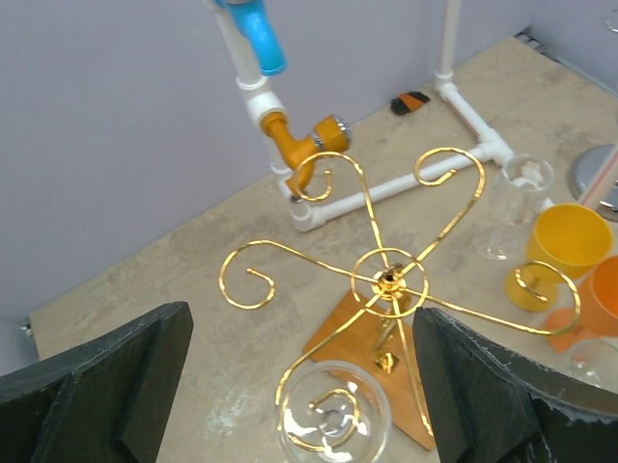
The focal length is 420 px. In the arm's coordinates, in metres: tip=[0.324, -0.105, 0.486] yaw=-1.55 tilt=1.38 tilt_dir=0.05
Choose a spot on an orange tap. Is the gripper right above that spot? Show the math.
Orange tap: pixel (329, 137)
Where the gripper would land: (336, 379)
Error right in the image ≈ -0.005 m
Error up in the image ≈ 0.232 m
Image right, in the arm's axes = (cos(yaw), sin(yaw)) = (cos(-1.55), sin(-1.55)) = (0.021, -1.000)
Image up, in the arm's axes = (-sin(yaw), cos(yaw)) = (1.000, 0.021)
Move = error right · image right + error up · image up = -0.005 · (0.021, -1.000) + 0.232 · (1.000, 0.021) = (0.232, 0.010) m
Goal = tip + move = (0.324, -0.105) + (0.232, 0.010) = (0.556, -0.095) m
Length of the move = √(0.232² + 0.010²) = 0.232 m
Lined up (within 0.02 m)? 0.232 ≥ 0.02, so no
